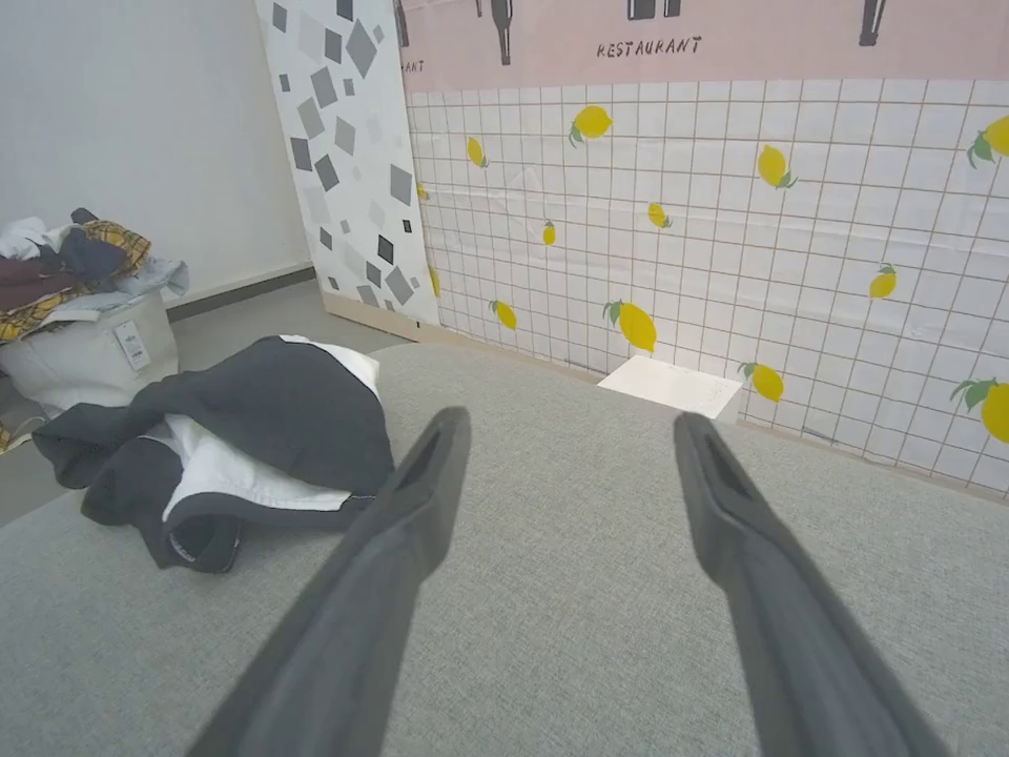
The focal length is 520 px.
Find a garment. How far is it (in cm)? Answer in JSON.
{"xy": [246, 443], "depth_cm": 30.6}
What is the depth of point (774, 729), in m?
0.061
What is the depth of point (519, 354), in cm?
123.9
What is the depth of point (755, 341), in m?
0.884
